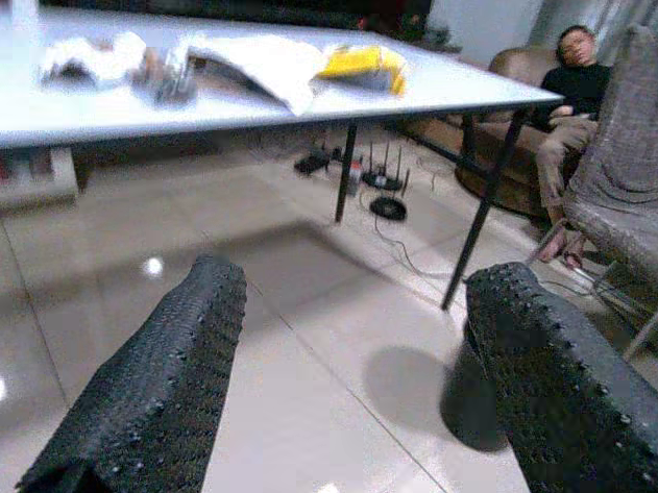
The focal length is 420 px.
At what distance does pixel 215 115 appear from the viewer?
52.1 cm

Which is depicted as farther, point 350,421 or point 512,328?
point 350,421

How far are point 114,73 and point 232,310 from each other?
1.960 ft

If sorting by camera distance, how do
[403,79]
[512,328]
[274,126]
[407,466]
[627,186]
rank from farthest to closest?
[627,186] > [407,466] > [403,79] > [274,126] > [512,328]

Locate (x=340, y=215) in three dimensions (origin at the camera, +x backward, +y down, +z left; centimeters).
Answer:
(-169.7, -12.6, -4.5)

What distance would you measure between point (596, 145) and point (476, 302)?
4.375 feet

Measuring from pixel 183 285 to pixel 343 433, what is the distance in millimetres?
973

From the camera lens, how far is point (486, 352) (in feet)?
0.311

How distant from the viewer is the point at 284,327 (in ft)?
3.935

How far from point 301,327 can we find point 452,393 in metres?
0.437

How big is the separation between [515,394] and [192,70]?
686 mm

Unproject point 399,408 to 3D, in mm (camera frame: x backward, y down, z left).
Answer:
(-1036, 392, -172)

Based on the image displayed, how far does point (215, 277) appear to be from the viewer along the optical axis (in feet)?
0.290

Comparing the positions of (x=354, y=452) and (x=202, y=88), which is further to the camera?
(x=354, y=452)

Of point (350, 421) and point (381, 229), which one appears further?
point (381, 229)

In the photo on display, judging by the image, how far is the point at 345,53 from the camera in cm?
73.0

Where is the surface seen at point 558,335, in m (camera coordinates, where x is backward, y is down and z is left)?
(-0.072, 0.015, -0.039)

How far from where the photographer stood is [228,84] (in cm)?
63.3

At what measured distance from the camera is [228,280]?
0.306 feet

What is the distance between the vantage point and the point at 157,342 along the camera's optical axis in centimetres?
6.7

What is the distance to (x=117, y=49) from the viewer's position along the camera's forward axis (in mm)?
593

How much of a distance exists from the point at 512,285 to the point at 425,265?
1.500 m

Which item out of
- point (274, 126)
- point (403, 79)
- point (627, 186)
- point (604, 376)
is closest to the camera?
point (604, 376)
